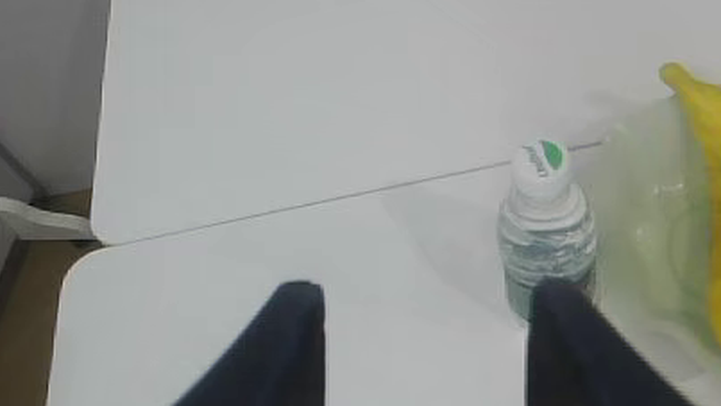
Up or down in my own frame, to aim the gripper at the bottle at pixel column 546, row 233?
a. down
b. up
a
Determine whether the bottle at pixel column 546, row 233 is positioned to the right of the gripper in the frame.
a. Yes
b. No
a
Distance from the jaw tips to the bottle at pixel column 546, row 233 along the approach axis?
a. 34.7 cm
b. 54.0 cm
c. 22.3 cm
a
